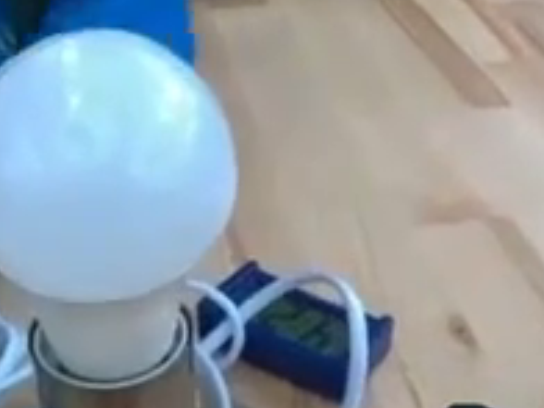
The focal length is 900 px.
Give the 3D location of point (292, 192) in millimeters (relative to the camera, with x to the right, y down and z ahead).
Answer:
(9, -4, 421)

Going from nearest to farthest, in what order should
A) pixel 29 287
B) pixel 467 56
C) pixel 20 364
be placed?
1. pixel 29 287
2. pixel 20 364
3. pixel 467 56

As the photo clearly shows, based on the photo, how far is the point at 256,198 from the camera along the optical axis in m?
0.416

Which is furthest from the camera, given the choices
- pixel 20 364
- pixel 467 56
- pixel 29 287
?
pixel 467 56

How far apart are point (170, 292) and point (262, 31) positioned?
38.9 cm

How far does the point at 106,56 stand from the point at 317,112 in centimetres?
30.6

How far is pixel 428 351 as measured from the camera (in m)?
0.335

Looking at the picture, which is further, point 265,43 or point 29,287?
point 265,43

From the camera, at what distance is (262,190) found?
1.387 feet

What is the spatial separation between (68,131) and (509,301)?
0.230 metres

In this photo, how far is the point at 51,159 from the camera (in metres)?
0.177

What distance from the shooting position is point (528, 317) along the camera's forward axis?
352 mm

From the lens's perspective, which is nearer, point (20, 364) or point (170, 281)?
point (170, 281)

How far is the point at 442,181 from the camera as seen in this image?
1.407 feet

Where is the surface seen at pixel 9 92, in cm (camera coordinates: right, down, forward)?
(-5.3, -2.2, 18.2)

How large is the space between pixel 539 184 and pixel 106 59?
0.950 feet

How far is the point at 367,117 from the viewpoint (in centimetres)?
48.0

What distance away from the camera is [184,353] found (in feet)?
0.754

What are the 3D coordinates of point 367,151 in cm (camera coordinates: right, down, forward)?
(4.5, -2.5, 45.3)

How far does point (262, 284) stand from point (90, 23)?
0.150 meters

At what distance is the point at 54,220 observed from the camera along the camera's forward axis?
180mm

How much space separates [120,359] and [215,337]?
0.335ft
